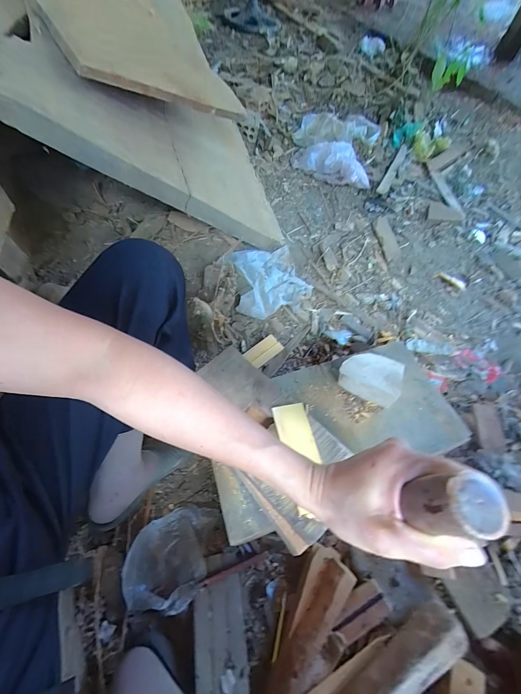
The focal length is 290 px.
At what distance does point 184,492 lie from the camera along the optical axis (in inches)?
22.26

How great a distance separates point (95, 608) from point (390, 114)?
5.996ft

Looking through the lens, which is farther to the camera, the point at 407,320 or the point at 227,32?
the point at 227,32

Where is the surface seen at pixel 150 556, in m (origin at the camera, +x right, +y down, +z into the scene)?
(-0.187, 0.356, 0.496)

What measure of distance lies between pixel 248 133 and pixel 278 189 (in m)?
0.296

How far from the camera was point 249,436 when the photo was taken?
0.800 ft

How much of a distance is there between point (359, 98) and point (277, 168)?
69.2cm

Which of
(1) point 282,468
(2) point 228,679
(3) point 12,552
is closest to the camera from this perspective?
(1) point 282,468

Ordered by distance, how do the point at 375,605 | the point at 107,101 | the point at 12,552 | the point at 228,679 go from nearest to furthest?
the point at 12,552
the point at 228,679
the point at 375,605
the point at 107,101

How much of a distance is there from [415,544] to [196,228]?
895 mm

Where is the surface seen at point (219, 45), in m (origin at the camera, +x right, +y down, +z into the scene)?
(-0.216, -1.609, 1.558)

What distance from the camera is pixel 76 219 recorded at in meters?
0.905

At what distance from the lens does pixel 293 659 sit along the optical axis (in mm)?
431

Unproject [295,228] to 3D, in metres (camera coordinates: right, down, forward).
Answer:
(0.118, -0.404, 0.993)

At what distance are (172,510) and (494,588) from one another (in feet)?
1.869

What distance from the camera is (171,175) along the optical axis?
0.672 metres

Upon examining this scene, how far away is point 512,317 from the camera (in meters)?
0.864

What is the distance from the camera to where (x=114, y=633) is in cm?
45.5

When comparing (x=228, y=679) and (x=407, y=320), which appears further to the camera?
(x=407, y=320)

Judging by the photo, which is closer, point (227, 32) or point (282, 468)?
point (282, 468)

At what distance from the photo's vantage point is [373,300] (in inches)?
33.35

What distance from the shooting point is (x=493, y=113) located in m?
1.329

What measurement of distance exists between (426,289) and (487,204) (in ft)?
1.892
